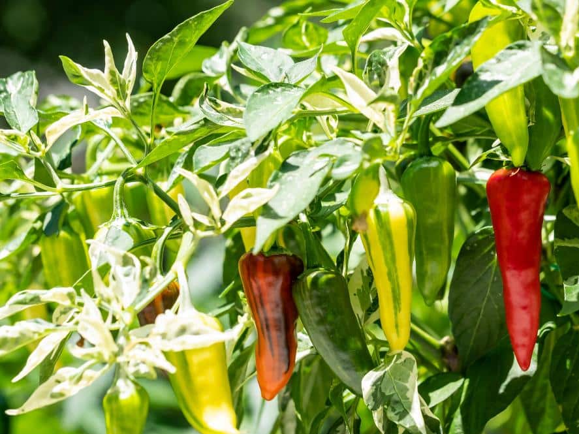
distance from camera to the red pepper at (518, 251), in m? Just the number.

0.553

